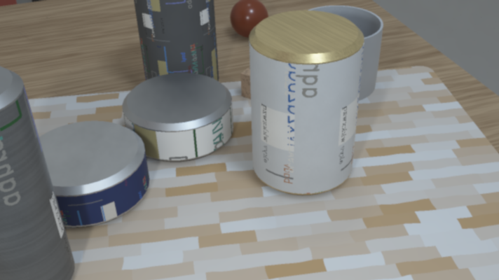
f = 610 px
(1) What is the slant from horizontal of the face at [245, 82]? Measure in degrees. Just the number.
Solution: 90
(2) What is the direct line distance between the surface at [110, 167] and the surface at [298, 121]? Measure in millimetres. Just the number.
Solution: 128
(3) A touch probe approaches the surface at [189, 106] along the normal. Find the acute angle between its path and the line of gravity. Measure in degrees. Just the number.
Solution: 0
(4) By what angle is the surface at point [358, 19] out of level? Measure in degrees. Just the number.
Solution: 90
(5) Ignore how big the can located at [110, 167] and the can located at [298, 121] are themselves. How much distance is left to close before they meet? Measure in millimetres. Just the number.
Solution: 76
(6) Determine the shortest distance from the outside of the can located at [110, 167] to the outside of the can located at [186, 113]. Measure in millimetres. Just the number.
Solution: 7
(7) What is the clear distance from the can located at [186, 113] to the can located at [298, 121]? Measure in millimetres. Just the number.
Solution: 27
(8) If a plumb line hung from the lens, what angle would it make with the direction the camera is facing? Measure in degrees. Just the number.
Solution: 55
